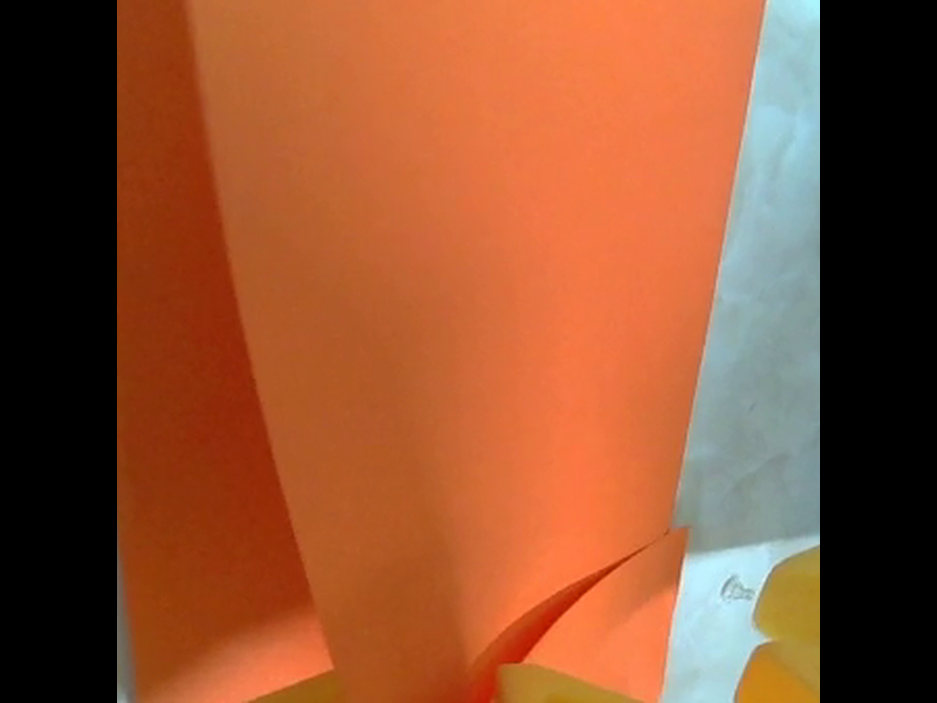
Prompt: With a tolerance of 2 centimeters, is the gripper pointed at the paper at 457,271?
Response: No

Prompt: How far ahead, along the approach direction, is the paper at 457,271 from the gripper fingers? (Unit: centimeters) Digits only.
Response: 3.0

